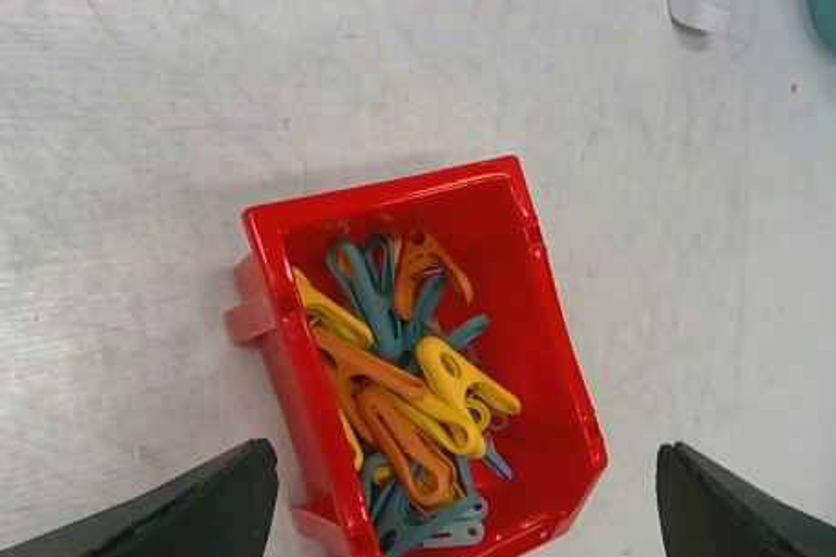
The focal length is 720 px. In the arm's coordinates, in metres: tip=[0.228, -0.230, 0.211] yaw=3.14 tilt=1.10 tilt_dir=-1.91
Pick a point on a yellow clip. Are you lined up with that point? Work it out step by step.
Yellow clip: pixel (449, 373)
Spot straight below the gripper: (246, 455)
Offset right in the picture ≈ 0.078 m
Offset up in the picture ≈ 0.037 m
Picture right, in the arm's axes = (cos(yaw), sin(yaw)) = (cos(3.14), sin(3.14)) = (-1.000, 0.002)
Picture up, in the arm's axes = (-sin(yaw), cos(yaw)) = (-0.002, -1.000)
Move = offset right × picture right + offset up × picture up = 0.078 × (-1.000, 0.002) + 0.037 × (-0.002, -1.000) = (-0.078, -0.037) m
New position = tip + move = (0.228, -0.230) + (-0.078, -0.037) = (0.150, -0.267) m
Distance to move = √((-0.078)² + (-0.037)²) = 0.086 m
Lined up (within 0.02 m)? 0.086 ≥ 0.02, so no
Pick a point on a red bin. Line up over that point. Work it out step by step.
Red bin: pixel (473, 205)
Spot straight below the gripper: (246, 455)
Offset right in the picture ≈ 0.076 m
Offset up in the picture ≈ 0.108 m
Picture right, in the arm's axes = (cos(yaw), sin(yaw)) = (cos(3.14), sin(3.14)) = (-1.000, 0.002)
Picture up, in the arm's axes = (-sin(yaw), cos(yaw)) = (-0.002, -1.000)
Move = offset right × picture right + offset up × picture up = 0.076 × (-1.000, 0.002) + 0.108 × (-0.002, -1.000) = (-0.076, -0.108) m
New position = tip + move = (0.228, -0.230) + (-0.076, -0.108) = (0.152, -0.338) m
Distance to move = √((-0.076)² + (-0.108)²) = 0.132 m
Lined up before the move (within 0.02 m)? 0.132 ≥ 0.02, so no
